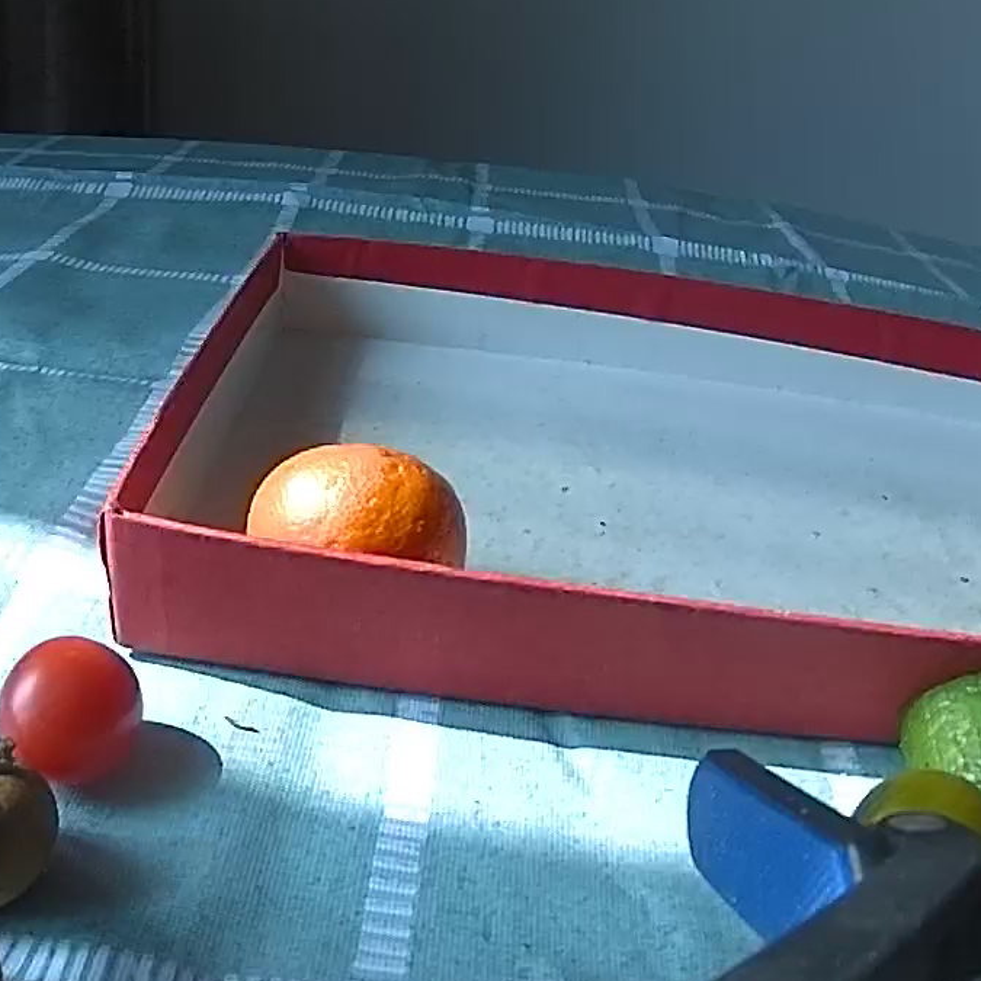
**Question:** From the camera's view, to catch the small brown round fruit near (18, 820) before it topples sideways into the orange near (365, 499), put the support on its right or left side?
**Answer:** Right

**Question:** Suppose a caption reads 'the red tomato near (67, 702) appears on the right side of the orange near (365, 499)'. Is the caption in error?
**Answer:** Yes

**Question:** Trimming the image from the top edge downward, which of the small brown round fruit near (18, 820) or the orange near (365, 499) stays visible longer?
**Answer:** The small brown round fruit

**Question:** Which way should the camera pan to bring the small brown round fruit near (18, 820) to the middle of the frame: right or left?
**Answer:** Left

